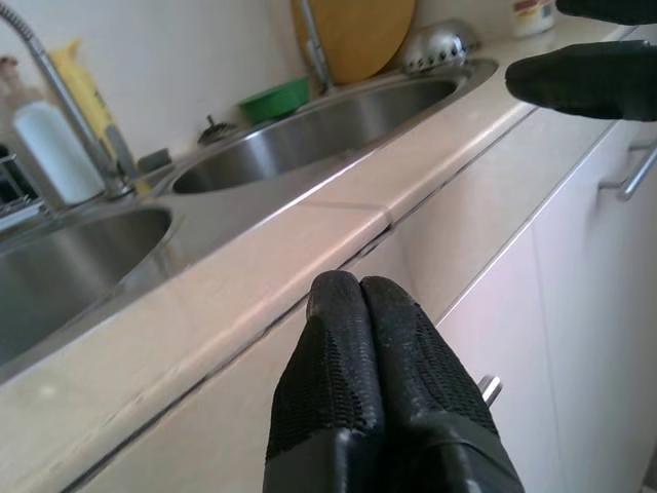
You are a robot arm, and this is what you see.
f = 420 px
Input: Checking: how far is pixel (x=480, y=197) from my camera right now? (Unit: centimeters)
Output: Approximately 25.0cm.
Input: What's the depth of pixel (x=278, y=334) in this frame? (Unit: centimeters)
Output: Roughly 16.1cm.
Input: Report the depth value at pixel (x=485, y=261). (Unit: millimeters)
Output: The depth is 264mm.
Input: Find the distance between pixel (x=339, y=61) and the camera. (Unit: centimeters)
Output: Approximately 76.7cm.
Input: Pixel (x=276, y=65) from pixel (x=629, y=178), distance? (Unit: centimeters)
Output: 63.9cm or so.
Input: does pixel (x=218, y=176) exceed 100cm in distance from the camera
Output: No
